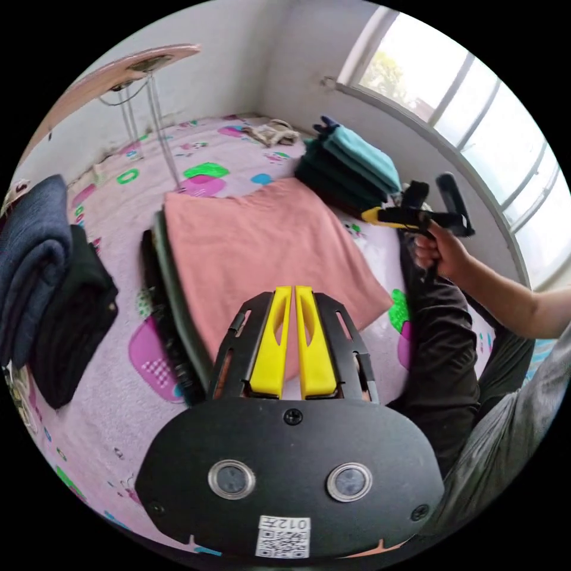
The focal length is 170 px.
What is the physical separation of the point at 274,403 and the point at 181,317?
248 millimetres

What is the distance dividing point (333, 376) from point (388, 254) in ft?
2.000

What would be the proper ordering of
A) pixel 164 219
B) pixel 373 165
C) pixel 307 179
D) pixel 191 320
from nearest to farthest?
pixel 191 320 < pixel 164 219 < pixel 373 165 < pixel 307 179

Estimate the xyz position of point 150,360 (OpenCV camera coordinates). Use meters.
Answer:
(-0.244, 0.124, 0.225)

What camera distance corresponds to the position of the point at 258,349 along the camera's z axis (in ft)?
0.257

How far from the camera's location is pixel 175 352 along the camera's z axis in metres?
0.232

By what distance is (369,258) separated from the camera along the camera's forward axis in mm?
495

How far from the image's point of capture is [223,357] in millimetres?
74

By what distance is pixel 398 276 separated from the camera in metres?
0.504

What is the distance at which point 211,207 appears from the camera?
324 millimetres

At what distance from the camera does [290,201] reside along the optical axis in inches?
15.18

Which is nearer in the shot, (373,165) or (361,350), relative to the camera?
(361,350)

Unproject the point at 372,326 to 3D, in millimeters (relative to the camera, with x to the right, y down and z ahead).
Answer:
(215, 87, 385)

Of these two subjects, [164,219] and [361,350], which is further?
[164,219]

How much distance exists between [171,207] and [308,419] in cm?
40.5

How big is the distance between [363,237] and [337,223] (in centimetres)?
22.1

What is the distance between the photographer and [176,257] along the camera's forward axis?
9.52 inches

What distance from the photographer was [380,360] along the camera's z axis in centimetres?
35.1

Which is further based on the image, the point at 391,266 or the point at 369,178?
the point at 391,266

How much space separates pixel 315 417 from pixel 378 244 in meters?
0.633

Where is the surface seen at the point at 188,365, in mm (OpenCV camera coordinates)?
(-160, 120, 229)

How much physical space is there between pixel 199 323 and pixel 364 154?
2.025 feet

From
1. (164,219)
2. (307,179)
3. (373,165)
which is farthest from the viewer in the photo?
(307,179)
